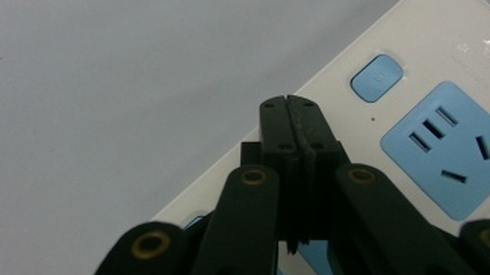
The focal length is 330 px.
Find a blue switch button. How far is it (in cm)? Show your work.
Pixel: (377, 77)
Edge pixels: (359, 95), (394, 60)
Span in the image = √((394 − 359)² + (95 − 60)²) = 49 px
True span ≈ 1.8 cm
Distance = focal length × true span ÷ span in the image = 330 × 1.8 ÷ 49 = 12.1 cm
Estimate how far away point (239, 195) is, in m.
0.065
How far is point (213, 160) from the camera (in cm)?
14.3
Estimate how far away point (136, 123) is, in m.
0.152
